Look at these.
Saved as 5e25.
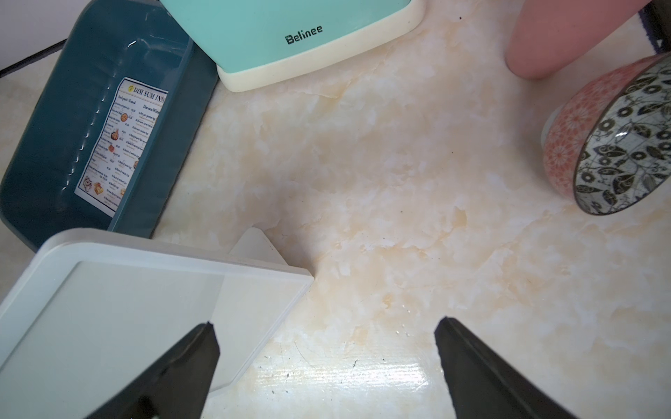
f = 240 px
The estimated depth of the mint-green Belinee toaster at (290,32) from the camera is 27 cm.
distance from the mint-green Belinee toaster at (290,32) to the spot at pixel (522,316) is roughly 37 cm
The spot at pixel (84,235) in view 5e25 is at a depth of 11 cm.
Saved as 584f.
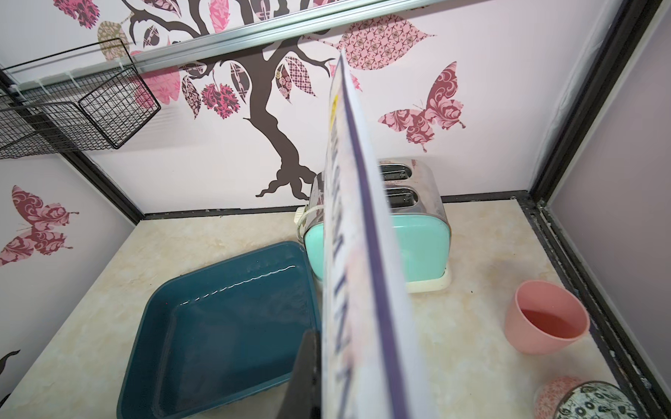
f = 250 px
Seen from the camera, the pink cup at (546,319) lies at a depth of 41 cm.
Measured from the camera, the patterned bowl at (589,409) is 35 cm away.
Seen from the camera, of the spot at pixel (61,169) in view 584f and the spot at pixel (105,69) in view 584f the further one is the spot at pixel (61,169) in view 584f.
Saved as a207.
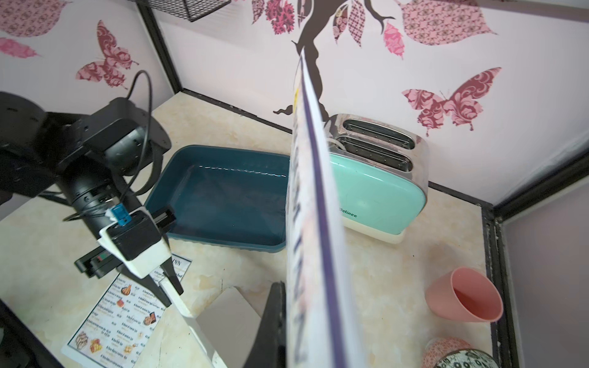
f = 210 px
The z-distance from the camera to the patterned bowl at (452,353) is 32 cm.
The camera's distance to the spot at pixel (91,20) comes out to 60 cm.
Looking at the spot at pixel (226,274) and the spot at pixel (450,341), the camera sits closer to the spot at pixel (450,341).
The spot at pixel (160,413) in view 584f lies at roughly 44 cm from the camera.
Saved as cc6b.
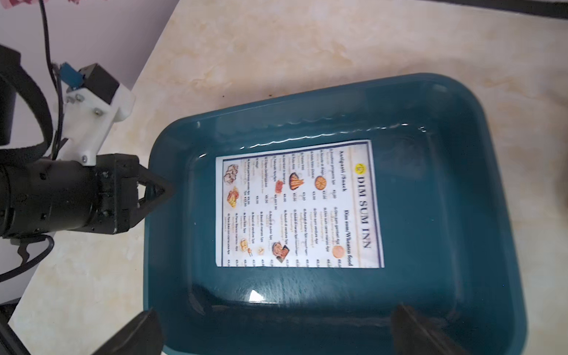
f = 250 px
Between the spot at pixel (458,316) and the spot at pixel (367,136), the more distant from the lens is the spot at pixel (367,136).
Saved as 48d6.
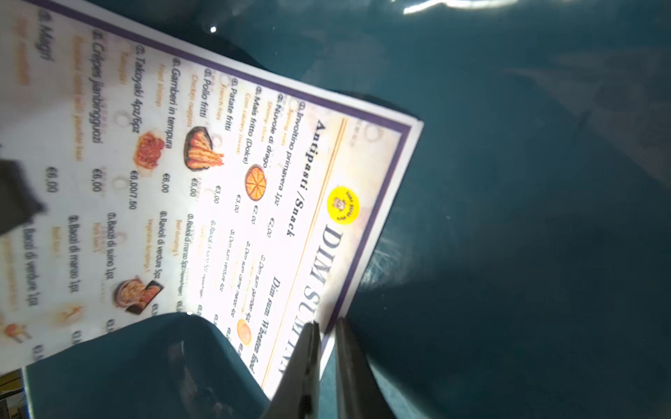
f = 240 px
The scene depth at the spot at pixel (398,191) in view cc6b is 30 cm.
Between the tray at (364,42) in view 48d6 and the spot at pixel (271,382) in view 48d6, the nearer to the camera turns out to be the tray at (364,42) in view 48d6.
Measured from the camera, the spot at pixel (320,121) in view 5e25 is 32 cm away.
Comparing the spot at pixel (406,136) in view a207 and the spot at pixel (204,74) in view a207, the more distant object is the spot at pixel (204,74) in view a207.
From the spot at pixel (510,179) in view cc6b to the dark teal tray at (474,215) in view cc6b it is 7 cm.
